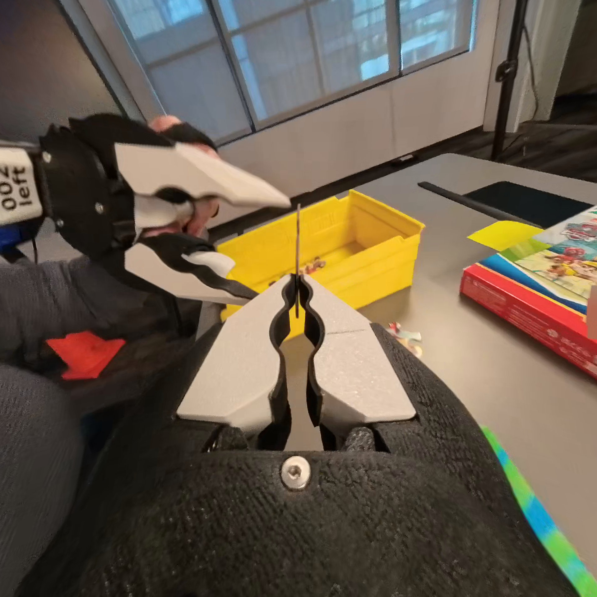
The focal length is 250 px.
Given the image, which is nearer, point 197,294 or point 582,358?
point 197,294

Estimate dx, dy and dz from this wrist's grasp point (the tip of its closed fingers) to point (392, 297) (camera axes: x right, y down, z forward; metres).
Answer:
(0.143, 0.012, 0.229)

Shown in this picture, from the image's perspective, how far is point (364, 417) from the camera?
0.064m

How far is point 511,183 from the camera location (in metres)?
0.517

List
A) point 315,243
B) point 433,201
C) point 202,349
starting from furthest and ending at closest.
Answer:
1. point 433,201
2. point 315,243
3. point 202,349

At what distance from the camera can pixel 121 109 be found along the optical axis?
1.098 m

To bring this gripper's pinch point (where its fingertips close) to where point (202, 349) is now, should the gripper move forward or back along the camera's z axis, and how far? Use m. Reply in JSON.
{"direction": "back", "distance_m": 0.068}

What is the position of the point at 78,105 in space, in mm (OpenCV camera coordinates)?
(-920, -809, 1048)

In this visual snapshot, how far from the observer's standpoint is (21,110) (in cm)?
101.1

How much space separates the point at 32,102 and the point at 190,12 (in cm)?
179.3

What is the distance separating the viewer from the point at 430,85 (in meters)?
2.522

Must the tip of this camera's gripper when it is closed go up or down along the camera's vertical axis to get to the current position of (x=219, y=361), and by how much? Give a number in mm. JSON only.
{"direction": "down", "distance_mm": 34}

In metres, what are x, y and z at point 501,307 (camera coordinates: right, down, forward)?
(0.239, 0.011, 0.295)

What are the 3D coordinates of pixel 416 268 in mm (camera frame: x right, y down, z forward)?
(194, -50, 413)

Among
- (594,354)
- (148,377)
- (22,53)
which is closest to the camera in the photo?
(594,354)

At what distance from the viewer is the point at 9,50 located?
918 millimetres

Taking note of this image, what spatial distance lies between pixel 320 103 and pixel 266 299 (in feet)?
10.069

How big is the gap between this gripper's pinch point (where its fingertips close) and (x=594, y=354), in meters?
0.277

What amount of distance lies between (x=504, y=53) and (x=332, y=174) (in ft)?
6.096

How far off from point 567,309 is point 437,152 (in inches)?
126.38

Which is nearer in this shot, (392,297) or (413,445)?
(413,445)

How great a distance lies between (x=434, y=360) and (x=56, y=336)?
47.2 centimetres

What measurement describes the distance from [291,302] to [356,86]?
3179mm

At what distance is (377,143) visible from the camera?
8.915ft

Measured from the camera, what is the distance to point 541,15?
2.065m

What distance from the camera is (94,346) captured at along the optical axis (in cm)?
157.2

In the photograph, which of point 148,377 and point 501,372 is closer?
point 501,372
